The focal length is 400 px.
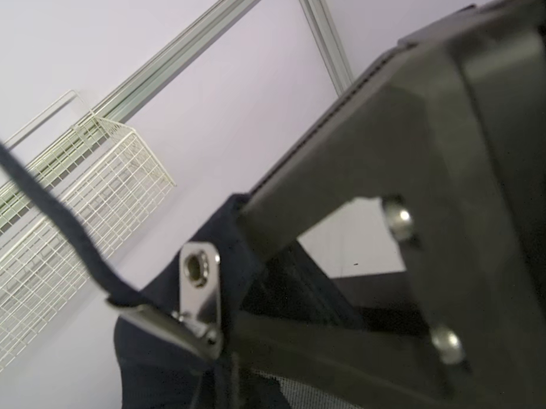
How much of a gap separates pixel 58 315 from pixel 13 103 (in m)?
0.289

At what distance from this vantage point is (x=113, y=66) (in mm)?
523

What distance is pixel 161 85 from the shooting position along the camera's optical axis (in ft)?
1.880

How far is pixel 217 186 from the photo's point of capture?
694mm

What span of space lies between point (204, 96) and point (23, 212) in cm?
31.3

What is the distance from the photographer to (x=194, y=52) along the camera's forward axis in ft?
1.945

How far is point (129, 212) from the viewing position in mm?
587

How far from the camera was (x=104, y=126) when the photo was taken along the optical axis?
0.507 m

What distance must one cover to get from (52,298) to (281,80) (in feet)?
1.681

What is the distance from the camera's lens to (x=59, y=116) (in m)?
0.491

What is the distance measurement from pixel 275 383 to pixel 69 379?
62.7 cm

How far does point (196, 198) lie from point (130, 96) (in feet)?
0.663

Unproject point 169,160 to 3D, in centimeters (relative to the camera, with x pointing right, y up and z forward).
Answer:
(-16.9, 6.8, 62.0)

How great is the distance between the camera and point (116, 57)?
0.523m

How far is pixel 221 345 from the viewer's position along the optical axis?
9.2 cm

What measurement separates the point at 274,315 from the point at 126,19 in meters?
0.529

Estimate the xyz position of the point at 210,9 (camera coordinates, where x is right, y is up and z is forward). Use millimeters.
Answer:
(-102, 292, 602)

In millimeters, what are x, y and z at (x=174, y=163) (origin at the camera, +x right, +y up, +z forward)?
(-163, 63, 627)
